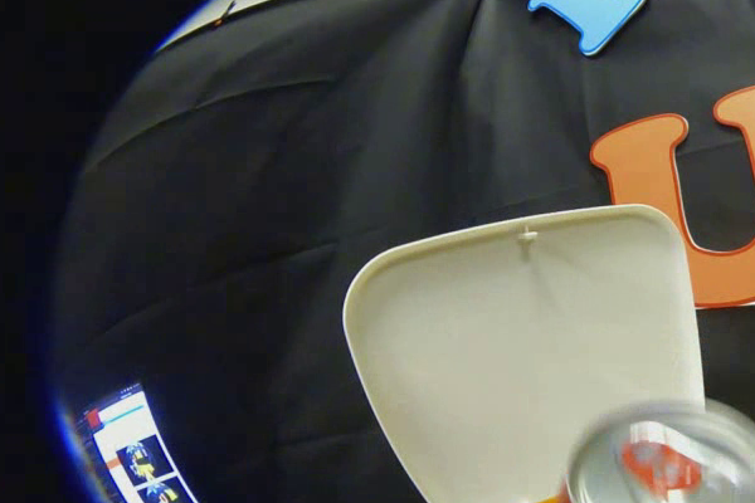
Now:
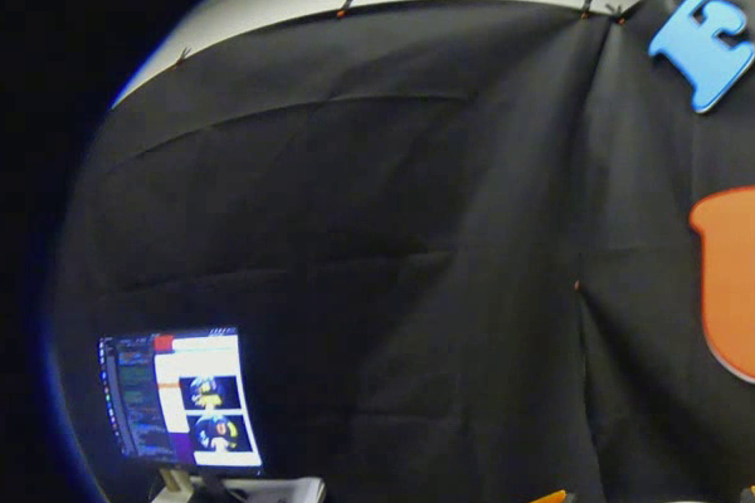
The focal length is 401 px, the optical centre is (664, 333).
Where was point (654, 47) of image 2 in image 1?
[535, 2]
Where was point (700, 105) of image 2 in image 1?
[588, 48]
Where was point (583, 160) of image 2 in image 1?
[461, 121]
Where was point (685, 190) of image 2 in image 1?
[580, 131]
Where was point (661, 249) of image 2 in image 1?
[562, 194]
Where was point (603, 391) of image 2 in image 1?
hidden
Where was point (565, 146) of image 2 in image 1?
[441, 110]
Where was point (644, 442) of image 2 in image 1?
hidden
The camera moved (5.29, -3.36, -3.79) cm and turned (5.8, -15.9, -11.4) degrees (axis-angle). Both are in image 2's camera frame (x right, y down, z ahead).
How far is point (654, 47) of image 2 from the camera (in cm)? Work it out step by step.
Match in image 1: (535, 2)
Lens distortion: too large to triangulate
Depth by eye ≈ 62.6 cm
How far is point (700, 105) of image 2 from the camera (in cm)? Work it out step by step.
Match in image 1: (588, 48)
Lens distortion: too large to triangulate
Depth by eye ≈ 57.4 cm
